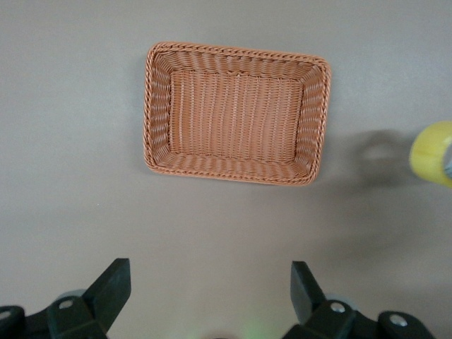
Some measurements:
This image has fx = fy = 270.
Right now, the tape is 14.6 inches from the gripper tips.
Reaching the basket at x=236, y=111 means the fingers travel 1.0 inches to the right, 5.7 inches up and 14.3 inches forward.
